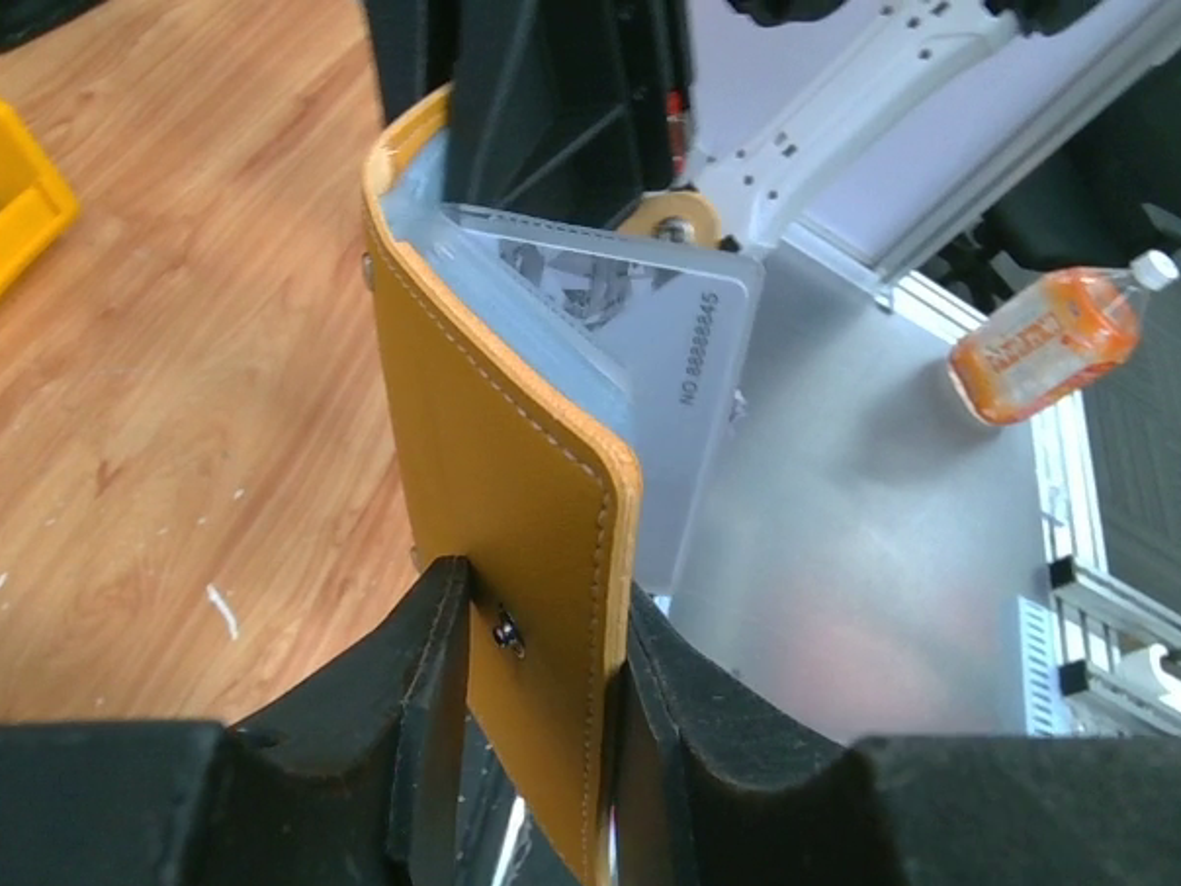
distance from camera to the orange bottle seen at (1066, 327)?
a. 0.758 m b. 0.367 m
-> a.
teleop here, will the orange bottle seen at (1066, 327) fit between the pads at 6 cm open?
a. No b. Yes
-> a.
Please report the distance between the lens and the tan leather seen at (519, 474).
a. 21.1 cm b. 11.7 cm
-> b.
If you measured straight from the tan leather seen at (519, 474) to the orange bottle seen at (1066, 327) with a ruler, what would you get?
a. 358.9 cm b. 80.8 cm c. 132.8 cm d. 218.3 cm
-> b.
